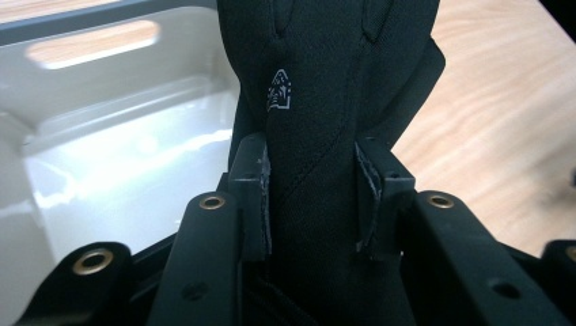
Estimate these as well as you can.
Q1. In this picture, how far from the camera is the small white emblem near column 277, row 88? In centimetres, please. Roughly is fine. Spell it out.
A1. Ten centimetres.

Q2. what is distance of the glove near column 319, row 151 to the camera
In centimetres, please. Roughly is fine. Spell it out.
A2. Nine centimetres.

